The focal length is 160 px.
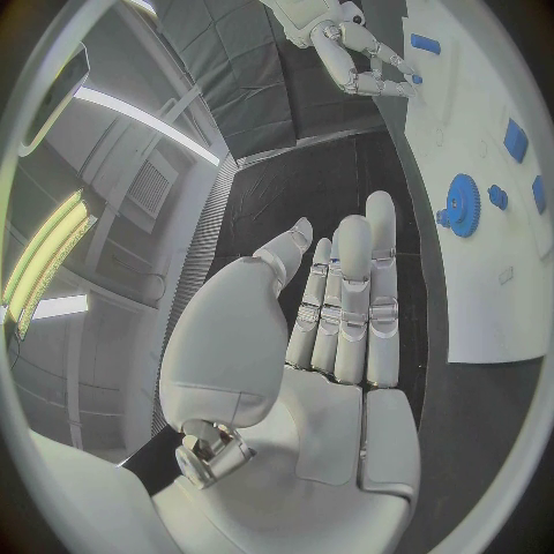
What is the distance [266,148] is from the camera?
1.183m

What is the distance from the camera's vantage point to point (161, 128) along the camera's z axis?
0.924m

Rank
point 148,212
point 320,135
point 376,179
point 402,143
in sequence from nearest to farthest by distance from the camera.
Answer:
point 402,143 → point 376,179 → point 320,135 → point 148,212

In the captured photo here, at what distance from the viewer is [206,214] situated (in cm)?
138.2

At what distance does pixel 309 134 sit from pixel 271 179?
446mm

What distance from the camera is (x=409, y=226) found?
59.3cm

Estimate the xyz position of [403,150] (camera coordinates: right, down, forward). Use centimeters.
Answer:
(30.5, -25.3, 26.8)

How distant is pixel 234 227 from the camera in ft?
3.609

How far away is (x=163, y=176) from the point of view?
1.425 meters

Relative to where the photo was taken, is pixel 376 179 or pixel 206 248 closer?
pixel 376 179

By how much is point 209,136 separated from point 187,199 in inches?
49.06

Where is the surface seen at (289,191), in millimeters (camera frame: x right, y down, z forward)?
(59, -466, 984)

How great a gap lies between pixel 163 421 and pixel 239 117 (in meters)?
2.012

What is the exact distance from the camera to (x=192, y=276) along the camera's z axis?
3.811 ft

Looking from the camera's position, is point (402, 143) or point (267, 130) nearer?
point (402, 143)

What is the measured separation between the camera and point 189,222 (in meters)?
1.464

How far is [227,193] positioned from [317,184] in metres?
0.851
